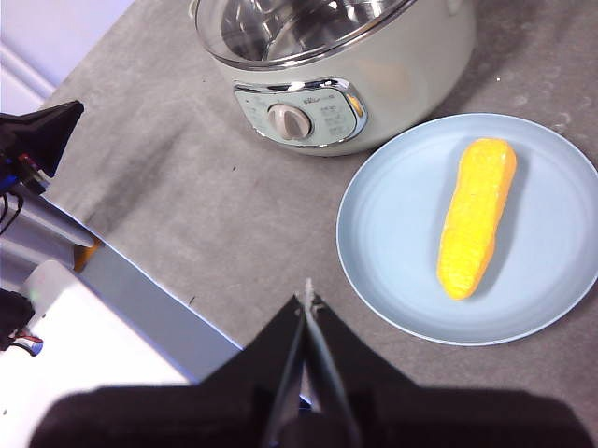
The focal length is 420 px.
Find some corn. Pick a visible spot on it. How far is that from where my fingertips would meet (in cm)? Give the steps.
Where the fingertips would meet: at (306, 303), depth ≈ 13.4 cm
Corn: at (489, 161), depth ≈ 32.3 cm
Ahead = object depth − fingertip depth = 32.3 − 13.4 = 18.9 cm
Right of the fingertips ≈ 14.0 cm
Down from the fingertips ≈ -7.3 cm
Distance = √(ahead² + right² + down²) = √(18.9² + 14.0² + (-7.3)²) = 24.6 cm
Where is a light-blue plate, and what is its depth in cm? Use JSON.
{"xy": [543, 268], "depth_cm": 30.6}
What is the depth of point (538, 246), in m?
0.314
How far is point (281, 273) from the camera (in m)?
0.395
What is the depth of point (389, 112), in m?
0.361
